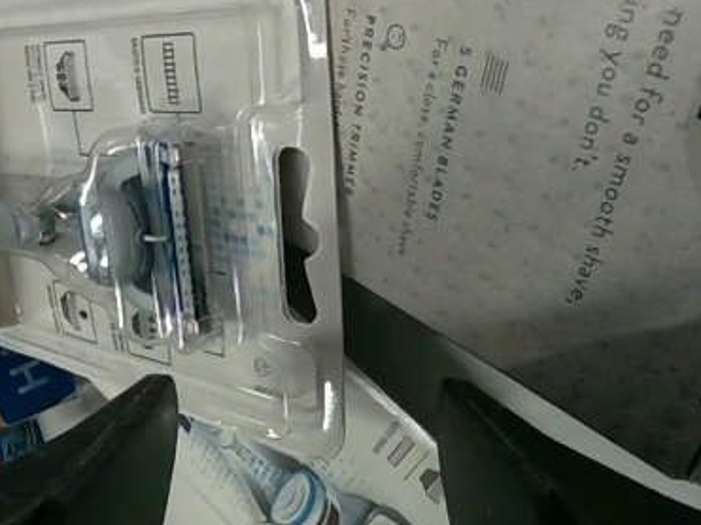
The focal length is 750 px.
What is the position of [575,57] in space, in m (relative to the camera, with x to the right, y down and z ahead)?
(0.030, -0.028, 0.103)

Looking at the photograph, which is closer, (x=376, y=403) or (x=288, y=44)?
(x=288, y=44)

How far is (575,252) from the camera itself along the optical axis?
112 millimetres

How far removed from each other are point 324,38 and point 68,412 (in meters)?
0.26

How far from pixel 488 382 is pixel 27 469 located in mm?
80

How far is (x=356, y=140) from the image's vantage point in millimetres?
137

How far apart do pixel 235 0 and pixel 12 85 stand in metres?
0.08

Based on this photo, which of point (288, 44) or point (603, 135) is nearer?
point (603, 135)

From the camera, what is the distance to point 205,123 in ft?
0.51

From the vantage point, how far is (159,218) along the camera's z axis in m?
0.15

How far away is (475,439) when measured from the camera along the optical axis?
11.4 centimetres

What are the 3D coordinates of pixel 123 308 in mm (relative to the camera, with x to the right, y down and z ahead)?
(-57, 12, 184)

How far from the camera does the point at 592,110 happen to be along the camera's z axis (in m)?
0.10

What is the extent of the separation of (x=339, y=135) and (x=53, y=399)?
0.21 meters

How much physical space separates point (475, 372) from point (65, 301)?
117 millimetres

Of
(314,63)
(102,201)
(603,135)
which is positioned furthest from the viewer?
(102,201)

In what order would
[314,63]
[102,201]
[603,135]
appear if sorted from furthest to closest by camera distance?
[102,201]
[314,63]
[603,135]

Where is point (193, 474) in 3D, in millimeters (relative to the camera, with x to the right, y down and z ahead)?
(-53, 72, 248)

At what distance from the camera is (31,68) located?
179 mm

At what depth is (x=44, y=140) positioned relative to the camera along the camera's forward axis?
0.18 m

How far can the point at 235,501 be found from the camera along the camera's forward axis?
238 millimetres

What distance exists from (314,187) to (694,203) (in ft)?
0.23

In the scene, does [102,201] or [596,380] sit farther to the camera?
[102,201]
